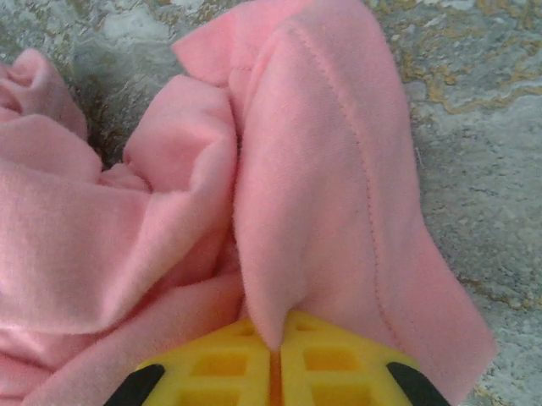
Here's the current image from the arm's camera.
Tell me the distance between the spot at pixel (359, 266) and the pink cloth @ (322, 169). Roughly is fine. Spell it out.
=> Three centimetres.
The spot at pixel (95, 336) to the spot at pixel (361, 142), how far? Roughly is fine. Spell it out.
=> Eight centimetres.
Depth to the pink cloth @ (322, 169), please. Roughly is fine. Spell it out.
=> Eight centimetres.
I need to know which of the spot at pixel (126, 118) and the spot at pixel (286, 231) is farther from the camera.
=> The spot at pixel (126, 118).
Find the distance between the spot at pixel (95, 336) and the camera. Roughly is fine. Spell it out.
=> Eight centimetres.
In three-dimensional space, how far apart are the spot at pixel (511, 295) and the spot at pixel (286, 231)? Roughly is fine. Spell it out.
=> Seven centimetres.
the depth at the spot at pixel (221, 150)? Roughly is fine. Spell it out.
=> Nine centimetres.
